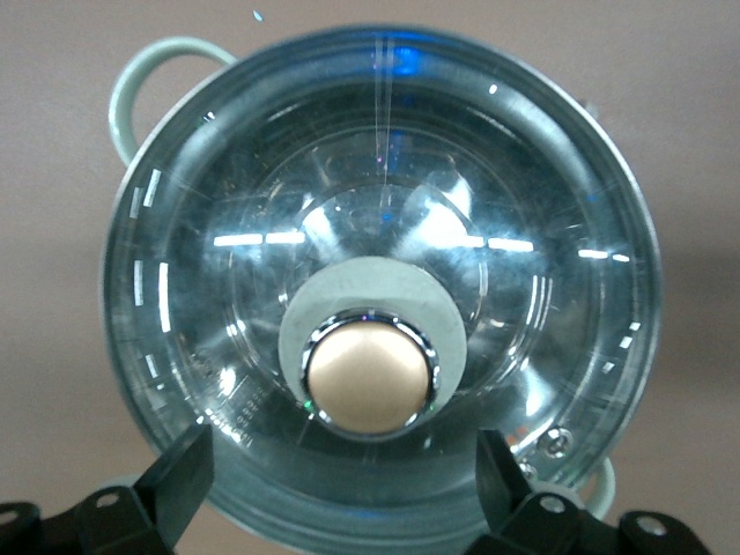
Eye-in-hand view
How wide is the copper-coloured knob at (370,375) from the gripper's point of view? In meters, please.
I'd say 0.038 meters.

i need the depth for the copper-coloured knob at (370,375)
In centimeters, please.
13.6 centimeters from the camera.

